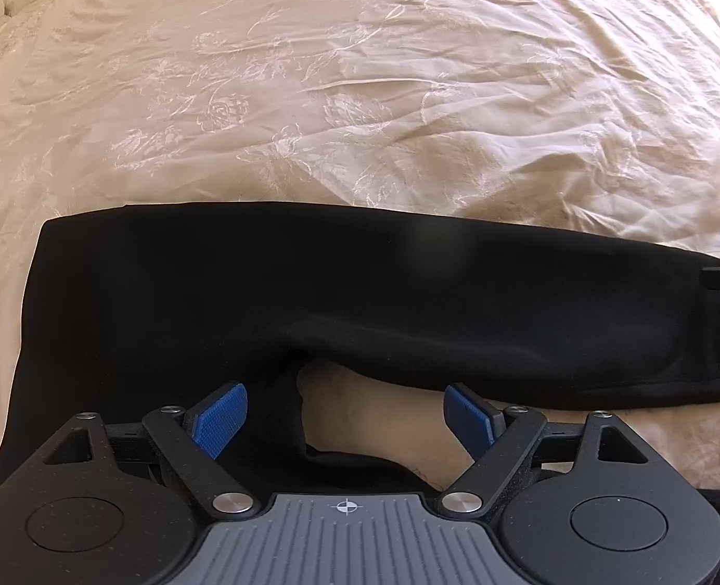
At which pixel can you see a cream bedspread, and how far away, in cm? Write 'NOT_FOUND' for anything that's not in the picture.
(350,82), 31.7 cm
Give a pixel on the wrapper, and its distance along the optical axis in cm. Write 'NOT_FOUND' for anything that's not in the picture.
NOT_FOUND
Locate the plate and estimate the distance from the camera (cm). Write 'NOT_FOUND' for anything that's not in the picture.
NOT_FOUND
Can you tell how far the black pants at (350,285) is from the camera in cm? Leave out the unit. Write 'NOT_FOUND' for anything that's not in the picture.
24.6
